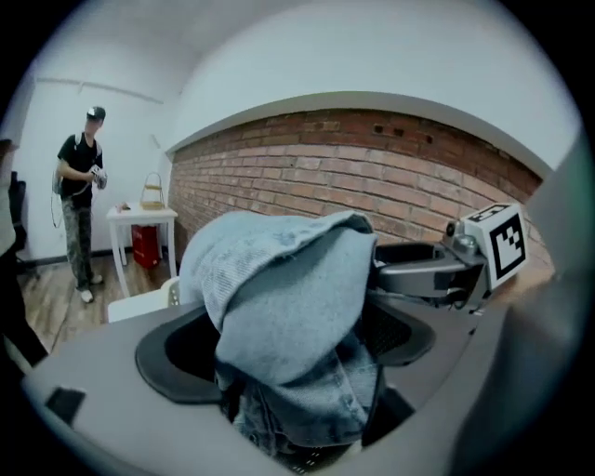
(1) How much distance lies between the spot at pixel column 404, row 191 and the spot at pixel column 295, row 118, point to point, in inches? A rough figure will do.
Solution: approximately 23 inches
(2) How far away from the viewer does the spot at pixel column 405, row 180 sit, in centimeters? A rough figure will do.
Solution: approximately 39 centimeters
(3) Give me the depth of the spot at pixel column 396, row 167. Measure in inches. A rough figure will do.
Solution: approximately 16 inches
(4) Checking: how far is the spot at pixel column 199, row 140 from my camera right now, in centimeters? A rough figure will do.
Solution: approximately 102 centimeters
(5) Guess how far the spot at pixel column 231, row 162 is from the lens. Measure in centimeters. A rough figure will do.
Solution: approximately 79 centimeters
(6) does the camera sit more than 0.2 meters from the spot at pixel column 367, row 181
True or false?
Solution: true
